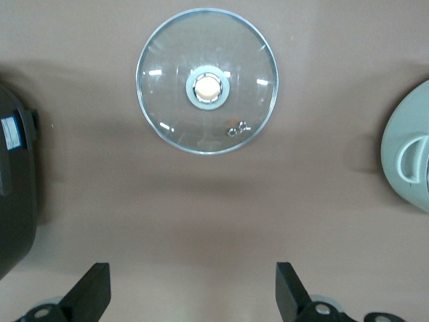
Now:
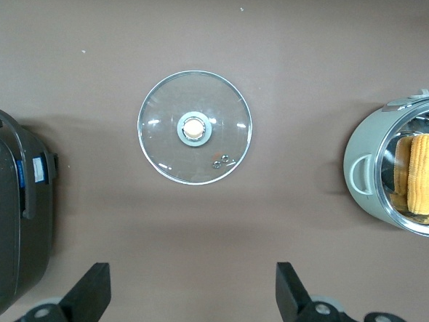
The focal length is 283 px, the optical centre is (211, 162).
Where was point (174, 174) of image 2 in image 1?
[179, 141]
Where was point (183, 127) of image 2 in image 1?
[194, 85]
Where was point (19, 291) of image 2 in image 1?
[1, 272]
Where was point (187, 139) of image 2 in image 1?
[198, 100]
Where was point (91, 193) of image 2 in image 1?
[80, 159]
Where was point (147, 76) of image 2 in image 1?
[149, 13]
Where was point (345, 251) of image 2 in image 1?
[365, 234]
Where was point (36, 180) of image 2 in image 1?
[9, 147]
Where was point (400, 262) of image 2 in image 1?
[423, 247]
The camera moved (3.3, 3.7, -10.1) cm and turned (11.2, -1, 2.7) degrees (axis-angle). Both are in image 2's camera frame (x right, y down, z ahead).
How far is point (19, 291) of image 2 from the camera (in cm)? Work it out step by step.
In image 1: (1, 272)
Lens distortion: small
Without the rotation = (1, 272) rotated by (-11.2, 1, -2.7) degrees = (-6, 351)
Shift in y = 351 - 291 = 60 px
Pixels from centre = 351 - 162 = 189 px
Depth = (focal length * move down - pixels from centre * move ahead) / shift = (283 * 3.7 - 189 * (-10.1)) / 60 = (1047.1 - (-1908.9)) / 60 = 2956 / 60 = 49.3 cm
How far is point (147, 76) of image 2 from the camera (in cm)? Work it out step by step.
In image 1: (149, 13)
Lens distortion: small
Without the rotation = (149, 13) rotated by (-11.2, 1, -2.7) degrees = (154, 81)
Shift in x = 154 - 147 = 7 px, too small to triangulate
Depth by eye ≈ 58.9 cm
